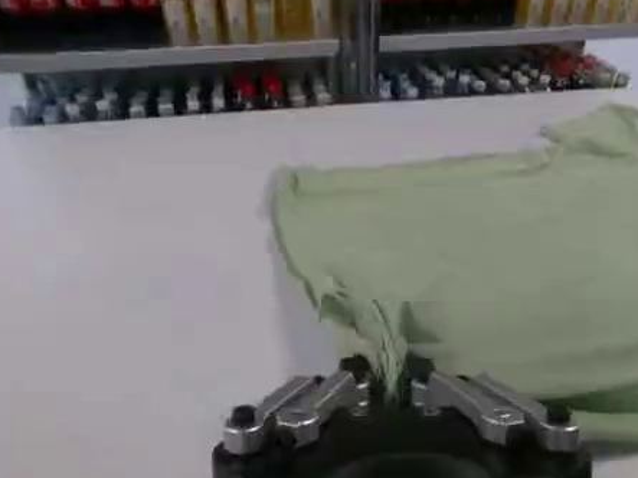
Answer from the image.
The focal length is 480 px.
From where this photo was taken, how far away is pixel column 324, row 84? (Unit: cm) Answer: Its depth is about 143.1 centimeters.
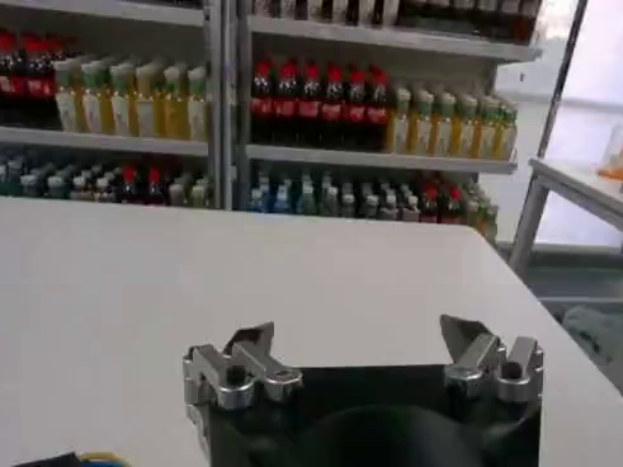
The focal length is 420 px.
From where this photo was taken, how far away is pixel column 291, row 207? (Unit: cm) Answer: Its depth is about 140.1 centimeters.
